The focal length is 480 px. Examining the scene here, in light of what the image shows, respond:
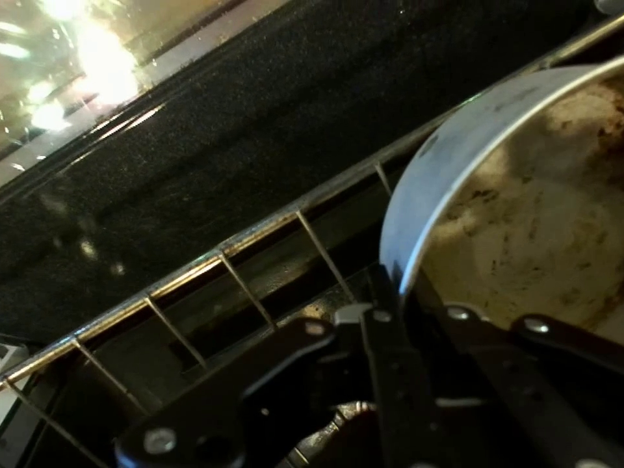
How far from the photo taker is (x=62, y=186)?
32.4 cm

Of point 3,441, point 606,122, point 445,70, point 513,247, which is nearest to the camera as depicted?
point 606,122

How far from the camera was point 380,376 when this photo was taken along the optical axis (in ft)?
0.313

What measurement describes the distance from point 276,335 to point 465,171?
0.066 metres

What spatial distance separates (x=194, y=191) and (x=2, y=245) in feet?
0.464

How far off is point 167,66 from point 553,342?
26.8 cm

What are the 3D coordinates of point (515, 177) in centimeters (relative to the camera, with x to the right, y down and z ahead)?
(8.4, -2.4, 19.8)

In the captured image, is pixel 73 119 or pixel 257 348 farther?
pixel 73 119

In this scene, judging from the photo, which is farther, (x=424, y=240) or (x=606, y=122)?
(x=606, y=122)

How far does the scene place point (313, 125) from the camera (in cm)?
36.5

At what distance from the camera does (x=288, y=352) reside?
0.360 ft

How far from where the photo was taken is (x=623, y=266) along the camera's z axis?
210 millimetres

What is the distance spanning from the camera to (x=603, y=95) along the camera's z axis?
179 millimetres

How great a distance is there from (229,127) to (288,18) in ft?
0.277

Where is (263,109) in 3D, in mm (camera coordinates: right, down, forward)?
(-34, -88, 336)

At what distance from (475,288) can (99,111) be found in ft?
0.820

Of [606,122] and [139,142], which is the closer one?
[606,122]

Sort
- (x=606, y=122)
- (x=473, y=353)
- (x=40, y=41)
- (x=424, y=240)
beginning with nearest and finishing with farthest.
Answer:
(x=473, y=353), (x=424, y=240), (x=606, y=122), (x=40, y=41)

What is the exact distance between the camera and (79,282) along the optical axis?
1.339ft

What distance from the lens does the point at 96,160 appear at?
317 mm

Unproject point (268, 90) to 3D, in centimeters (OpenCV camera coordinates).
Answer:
(-2.9, -9.7, 32.4)

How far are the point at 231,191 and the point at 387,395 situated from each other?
316mm

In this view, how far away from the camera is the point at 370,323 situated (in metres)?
0.124
